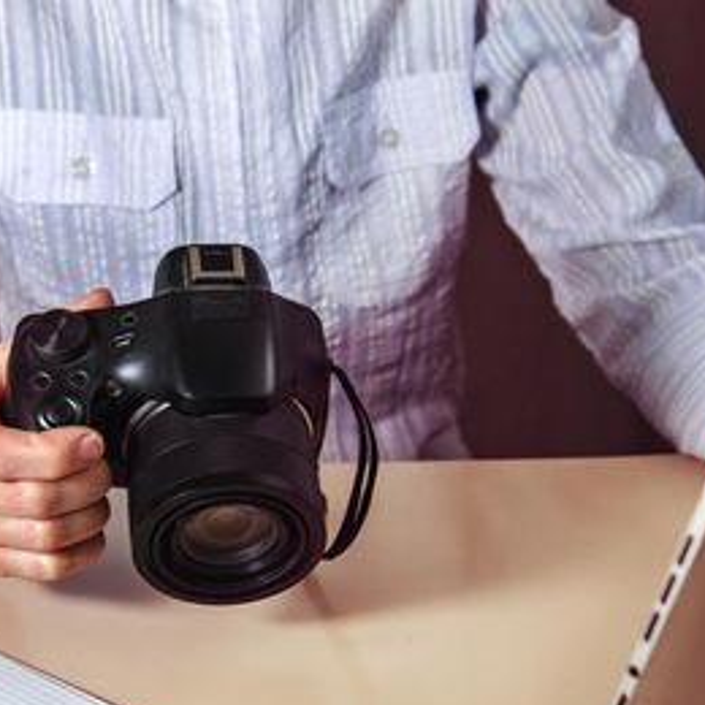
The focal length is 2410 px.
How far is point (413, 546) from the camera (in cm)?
110.6
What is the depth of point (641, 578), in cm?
107.5
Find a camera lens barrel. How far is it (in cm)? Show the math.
Pixel: (226, 505)
Edge pixels: (128, 484), (324, 524)
Span in the image = √((324 - 128)² + (524 - 484)²) = 200 px
True span ≈ 8.1 cm
Distance from the camera = focal length × true span / span in the image = 2410 × 8.1 / 200 = 97.6 cm
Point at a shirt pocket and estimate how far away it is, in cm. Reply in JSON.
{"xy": [82, 158], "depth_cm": 137.7}
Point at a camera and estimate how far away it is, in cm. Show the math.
Pixel: (202, 421)
Edge pixels: (117, 307), (310, 570)
Span in the image = √((310 - 117)² + (570 - 307)²) = 326 px
True span ≈ 13.4 cm
Distance from the camera = focal length × true span / span in the image = 2410 × 13.4 / 326 = 99.1 cm
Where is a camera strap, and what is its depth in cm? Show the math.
Pixel: (359, 473)
Edge pixels: (340, 554), (343, 370)
Span in the image = √((343 - 340)² + (554 - 370)²) = 184 px
True span ≈ 8.7 cm
Distance from the camera = focal length × true span / span in the image = 2410 × 8.7 / 184 = 114.0 cm
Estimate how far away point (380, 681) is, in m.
1.000
